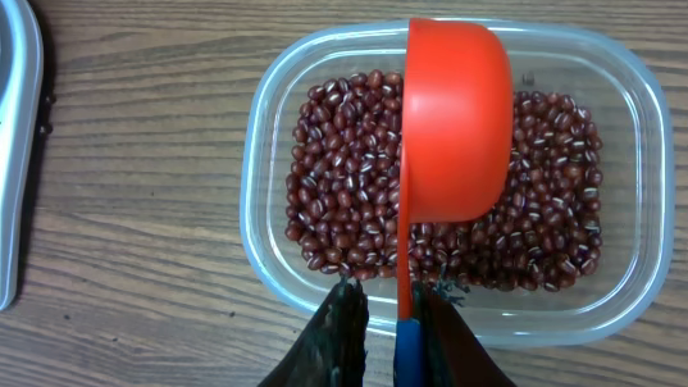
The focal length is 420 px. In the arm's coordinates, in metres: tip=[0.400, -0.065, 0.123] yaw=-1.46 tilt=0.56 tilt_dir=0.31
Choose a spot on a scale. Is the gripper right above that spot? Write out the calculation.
Scale: pixel (17, 48)
Going straight down, the gripper lands at: (422, 258)
Gap right in the image ≈ -0.247 m
Gap up in the image ≈ 0.116 m
Image right, in the arm's axes = (cos(yaw), sin(yaw)) = (cos(-1.46), sin(-1.46)) = (0.111, -0.994)
Image up, in the arm's axes = (-sin(yaw), cos(yaw)) = (0.994, 0.111)
Move = gap right * image right + gap up * image up = -0.247 * (0.111, -0.994) + 0.116 * (0.994, 0.111) = (0.088, 0.258) m
Target = tip + move = (0.400, -0.065) + (0.088, 0.258) = (0.488, 0.193) m
Length of the move = sqrt(0.088^2 + 0.258^2) = 0.273 m
Lined up (within 0.02 m)? 0.273 >= 0.02, so no
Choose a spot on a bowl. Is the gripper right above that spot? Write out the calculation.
Bowl: pixel (569, 60)
Going straight down, the gripper lands at: (422, 258)
Gap right in the image ≈ 0.058 m
Gap up in the image ≈ 0.078 m
Image right, in the arm's axes = (cos(yaw), sin(yaw)) = (cos(-1.46), sin(-1.46)) = (0.111, -0.994)
Image up, in the arm's axes = (-sin(yaw), cos(yaw)) = (0.994, 0.111)
Move = gap right * image right + gap up * image up = 0.058 * (0.111, -0.994) + 0.078 * (0.994, 0.111) = (0.084, -0.049) m
Target = tip + move = (0.400, -0.065) + (0.084, -0.049) = (0.484, -0.114) m
Length of the move = sqrt(0.084^2 + (-0.049)^2) = 0.097 m
Lined up (within 0.02 m)? 0.097 >= 0.02, so no
